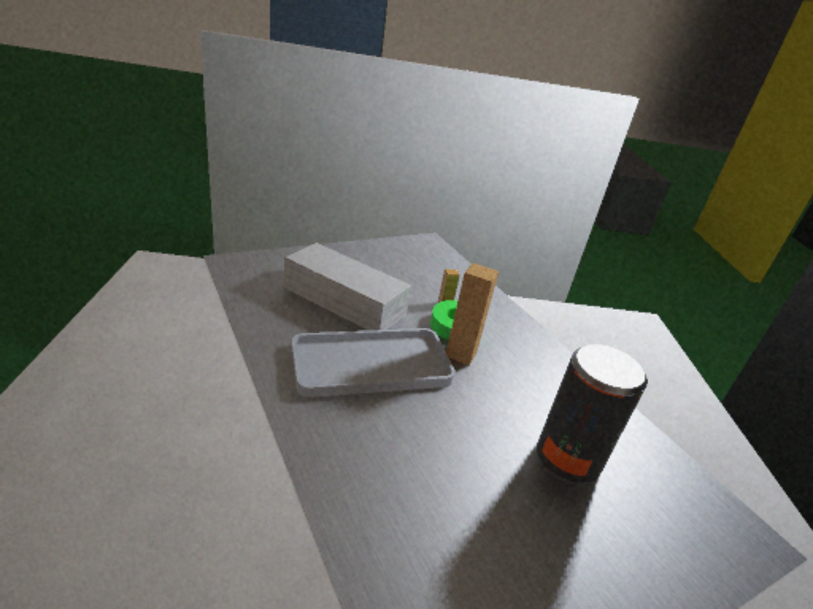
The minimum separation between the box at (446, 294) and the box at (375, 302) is 55 millimetres.
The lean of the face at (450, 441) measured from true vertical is 90°.
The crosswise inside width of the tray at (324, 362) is 86 millimetres.
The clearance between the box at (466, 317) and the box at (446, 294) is 81 millimetres.
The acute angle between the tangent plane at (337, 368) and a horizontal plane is 0°.
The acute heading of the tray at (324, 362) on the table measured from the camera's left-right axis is 15°.
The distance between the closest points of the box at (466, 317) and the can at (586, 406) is 123 millimetres.
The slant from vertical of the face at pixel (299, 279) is 0°.
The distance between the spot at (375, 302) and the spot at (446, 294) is 125 millimetres.
